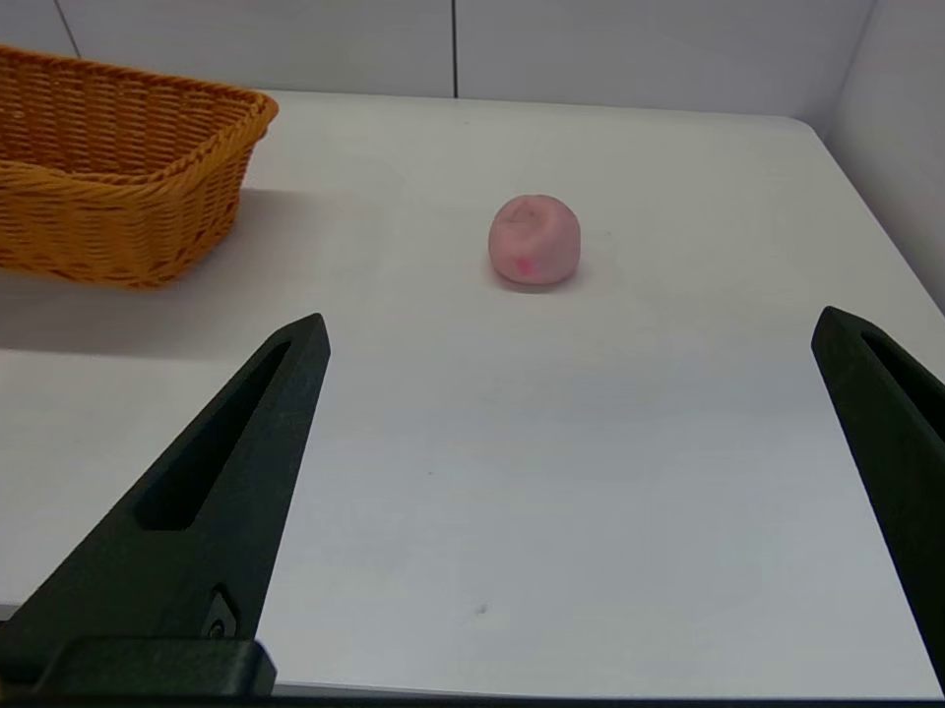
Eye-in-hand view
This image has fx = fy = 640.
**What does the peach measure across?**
~61 mm.

